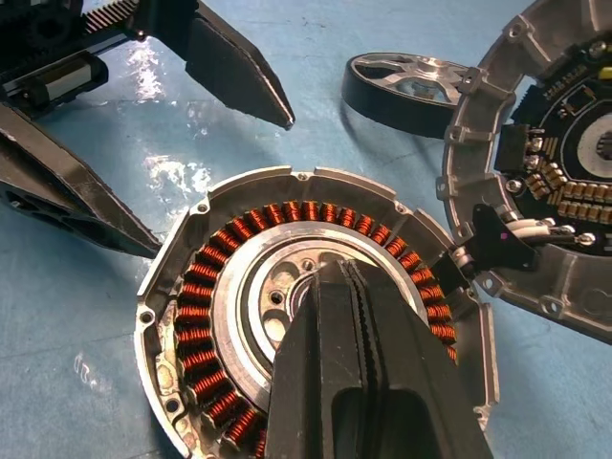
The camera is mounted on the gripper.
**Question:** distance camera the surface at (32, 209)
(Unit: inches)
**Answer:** Around 3.9 in.

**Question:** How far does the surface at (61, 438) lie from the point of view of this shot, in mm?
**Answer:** Around 96 mm.

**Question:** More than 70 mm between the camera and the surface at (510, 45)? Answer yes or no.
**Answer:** Yes.

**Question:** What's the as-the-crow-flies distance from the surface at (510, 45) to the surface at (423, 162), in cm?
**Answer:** Around 8.2 cm.

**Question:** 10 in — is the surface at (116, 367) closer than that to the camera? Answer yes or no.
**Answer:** Yes.

